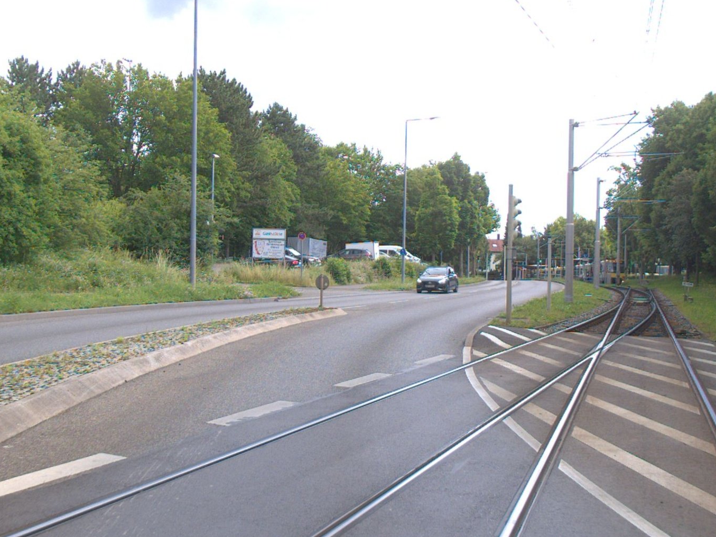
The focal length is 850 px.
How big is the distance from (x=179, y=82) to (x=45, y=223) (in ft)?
122

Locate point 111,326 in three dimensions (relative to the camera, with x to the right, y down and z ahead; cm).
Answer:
(-523, 118, 1794)

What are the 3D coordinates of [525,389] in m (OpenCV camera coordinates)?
(2.14, 1.47, 10.99)

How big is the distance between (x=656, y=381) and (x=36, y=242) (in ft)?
71.1

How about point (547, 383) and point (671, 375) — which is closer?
point (547, 383)

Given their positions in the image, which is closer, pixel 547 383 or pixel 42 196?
pixel 547 383

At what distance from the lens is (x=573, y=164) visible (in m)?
34.8

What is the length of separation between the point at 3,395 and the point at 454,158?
71.4 meters

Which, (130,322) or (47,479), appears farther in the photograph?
(130,322)

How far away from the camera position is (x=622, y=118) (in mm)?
33857

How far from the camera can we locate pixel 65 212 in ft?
103

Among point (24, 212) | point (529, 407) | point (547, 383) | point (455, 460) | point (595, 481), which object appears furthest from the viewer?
point (24, 212)

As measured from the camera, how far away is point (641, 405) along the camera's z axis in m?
9.94

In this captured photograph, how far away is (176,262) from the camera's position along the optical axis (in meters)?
38.2

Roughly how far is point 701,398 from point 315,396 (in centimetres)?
478

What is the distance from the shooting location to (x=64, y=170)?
31284mm

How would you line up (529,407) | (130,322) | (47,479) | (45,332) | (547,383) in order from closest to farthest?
(47,479) → (529,407) → (547,383) → (45,332) → (130,322)

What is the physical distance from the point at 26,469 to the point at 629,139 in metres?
32.1

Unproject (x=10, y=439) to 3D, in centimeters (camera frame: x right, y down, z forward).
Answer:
(-274, 128, 664)

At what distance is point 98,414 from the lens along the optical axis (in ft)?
25.8

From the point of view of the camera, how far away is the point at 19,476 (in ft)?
18.8

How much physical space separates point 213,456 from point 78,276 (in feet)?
79.5

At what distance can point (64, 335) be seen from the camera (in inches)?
619
